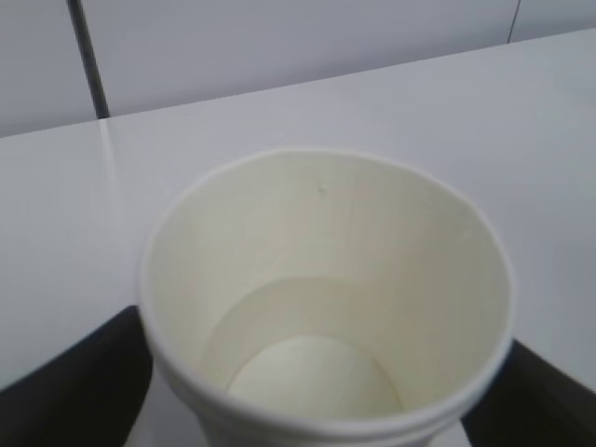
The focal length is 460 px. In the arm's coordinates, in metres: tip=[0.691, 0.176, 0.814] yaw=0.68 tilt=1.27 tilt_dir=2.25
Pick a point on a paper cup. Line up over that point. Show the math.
Paper cup: pixel (301, 332)
Going straight down, the gripper lands at: (305, 419)
Error right in the image ≈ -0.002 m
Error up in the image ≈ 0.028 m
Image right, in the arm's axes = (cos(yaw), sin(yaw)) = (cos(0.68), sin(0.68)) = (0.778, 0.629)
Image up, in the arm's axes = (-sin(yaw), cos(yaw)) = (-0.629, 0.778)
Move = error right × image right + error up × image up = -0.002 × (0.778, 0.629) + 0.028 × (-0.629, 0.778) = (-0.019, 0.021) m
New position = tip + move = (0.691, 0.176) + (-0.019, 0.021) = (0.672, 0.197) m
Distance to move = √((-0.019)² + 0.021²) = 0.028 m
Lined up before moving (within 0.02 m)? 0.028 ≥ 0.02, so no
